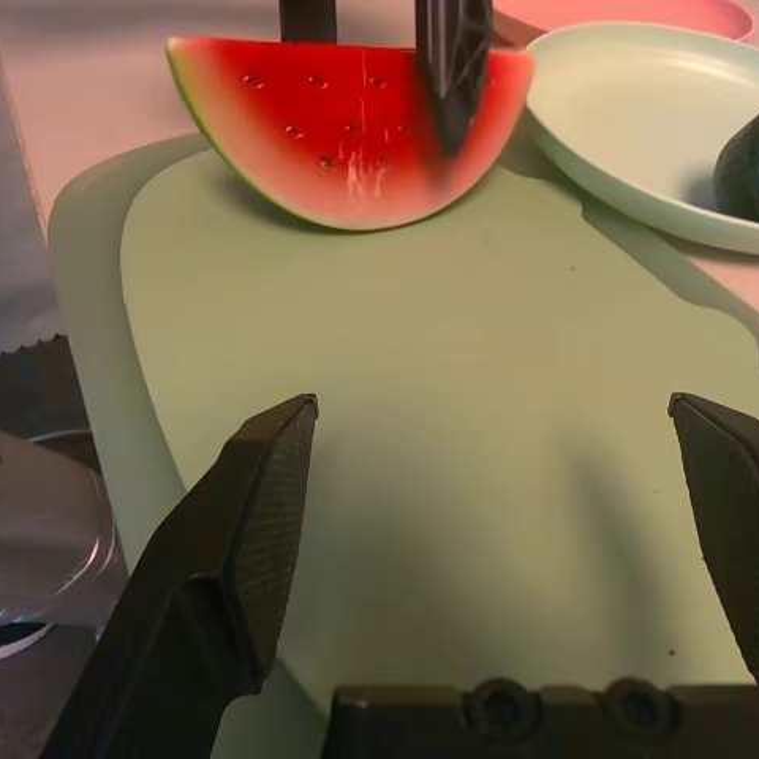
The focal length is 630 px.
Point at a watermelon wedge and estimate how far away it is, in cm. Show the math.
Location: (326, 127)
Edges: (342, 229), (350, 46)
Span in pixels = √((350 − 342)² + (229 − 46)²) = 183 px
True span ≈ 6.0 cm
Distance from the camera = focal length × true span ÷ span in pixels = 630 × 6.0 ÷ 183 = 20.7 cm
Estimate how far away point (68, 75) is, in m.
0.300
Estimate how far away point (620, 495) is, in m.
0.164
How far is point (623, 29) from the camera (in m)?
0.332
